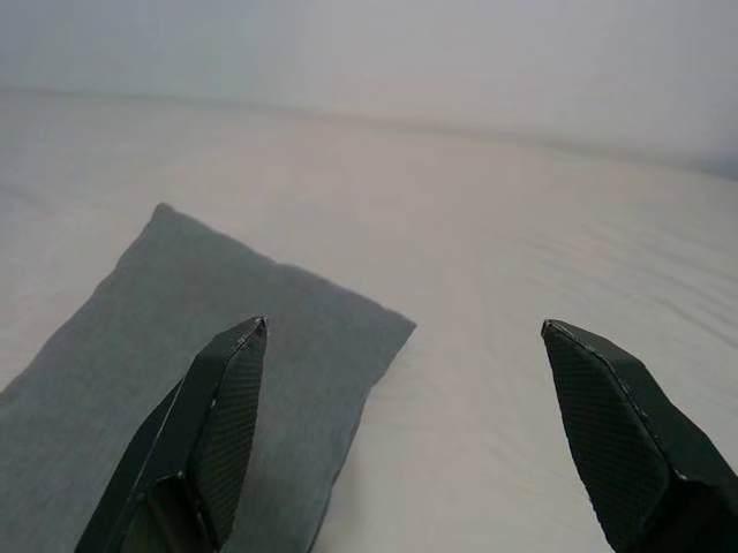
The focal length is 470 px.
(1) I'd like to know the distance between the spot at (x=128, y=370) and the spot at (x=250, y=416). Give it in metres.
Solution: Just about 0.269 metres.
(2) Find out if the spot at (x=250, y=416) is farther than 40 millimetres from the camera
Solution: yes
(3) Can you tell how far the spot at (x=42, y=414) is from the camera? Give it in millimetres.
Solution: 297 millimetres or so.
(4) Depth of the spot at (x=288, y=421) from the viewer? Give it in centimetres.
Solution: It's 32.8 centimetres away.
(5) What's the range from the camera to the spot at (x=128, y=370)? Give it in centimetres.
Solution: Roughly 32.3 centimetres.
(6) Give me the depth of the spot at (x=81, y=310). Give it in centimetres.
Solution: Approximately 36.0 centimetres.
